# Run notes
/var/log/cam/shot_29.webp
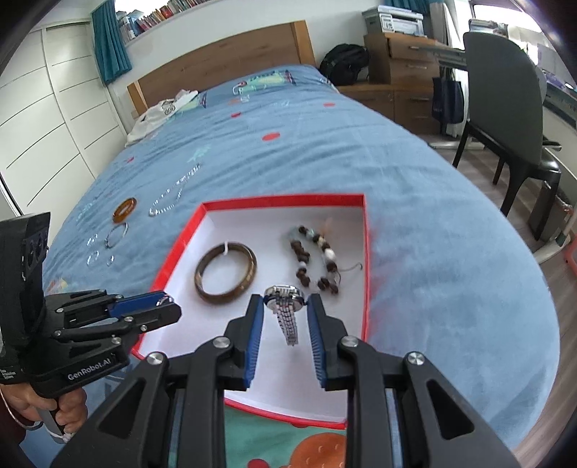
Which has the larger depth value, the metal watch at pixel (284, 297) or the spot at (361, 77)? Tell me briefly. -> The spot at (361, 77) is further.
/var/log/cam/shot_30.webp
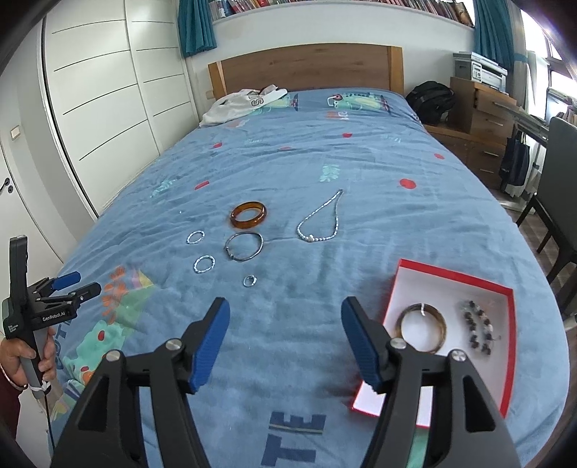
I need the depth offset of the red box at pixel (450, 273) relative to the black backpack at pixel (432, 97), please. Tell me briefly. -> Roughly -31.3 in.
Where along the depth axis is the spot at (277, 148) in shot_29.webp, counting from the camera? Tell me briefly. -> It's about 16.1 in away.
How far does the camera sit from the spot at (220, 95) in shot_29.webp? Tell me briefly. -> The depth is 43.9 in.
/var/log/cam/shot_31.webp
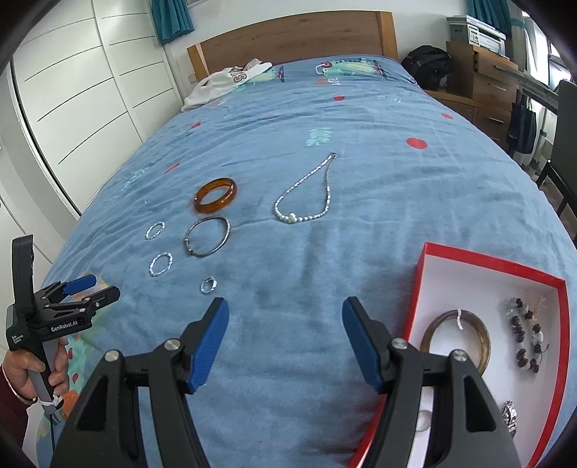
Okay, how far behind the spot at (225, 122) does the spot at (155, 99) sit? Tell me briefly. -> By about 24.3 in.
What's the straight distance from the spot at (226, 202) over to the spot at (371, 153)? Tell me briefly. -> It comes to 10.0 in.
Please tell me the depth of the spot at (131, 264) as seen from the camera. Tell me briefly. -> 11.2 in.
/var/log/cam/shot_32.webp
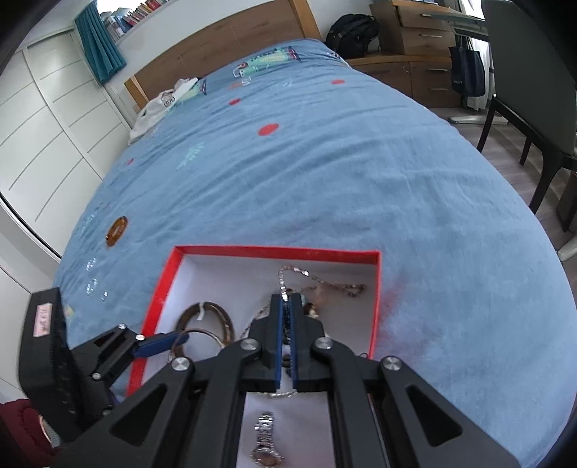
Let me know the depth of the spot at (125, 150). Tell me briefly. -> The camera is 43.3 in from the spot at (125, 150).
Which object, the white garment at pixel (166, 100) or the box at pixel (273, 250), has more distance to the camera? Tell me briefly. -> It's the white garment.
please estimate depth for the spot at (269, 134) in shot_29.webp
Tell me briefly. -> Depth: 19.4 in.
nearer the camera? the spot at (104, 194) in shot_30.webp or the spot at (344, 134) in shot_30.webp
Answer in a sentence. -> It looks like the spot at (344, 134) in shot_30.webp is nearer.
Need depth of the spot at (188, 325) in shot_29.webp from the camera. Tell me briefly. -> I'd say 8.0 in.
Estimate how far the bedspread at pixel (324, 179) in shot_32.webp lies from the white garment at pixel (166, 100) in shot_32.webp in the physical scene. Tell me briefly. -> About 54.9 in, straight-line.
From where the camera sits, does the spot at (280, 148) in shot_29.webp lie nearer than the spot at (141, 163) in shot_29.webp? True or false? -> True.
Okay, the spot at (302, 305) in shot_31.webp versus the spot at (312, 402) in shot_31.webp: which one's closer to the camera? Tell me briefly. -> It's the spot at (312, 402) in shot_31.webp.
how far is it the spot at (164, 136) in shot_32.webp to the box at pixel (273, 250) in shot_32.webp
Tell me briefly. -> Straight line: 33.3 in.
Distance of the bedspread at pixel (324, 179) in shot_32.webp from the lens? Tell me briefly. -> Close to 9.5 in.
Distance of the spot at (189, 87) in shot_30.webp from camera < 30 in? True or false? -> False.
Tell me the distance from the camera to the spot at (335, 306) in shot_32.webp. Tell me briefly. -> Maybe 6.3 in.
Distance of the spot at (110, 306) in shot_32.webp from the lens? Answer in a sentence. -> The camera is 10.2 in from the spot at (110, 306) in shot_32.webp.
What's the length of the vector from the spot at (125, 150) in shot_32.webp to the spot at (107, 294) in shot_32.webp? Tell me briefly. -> I'd say 52.2 in.
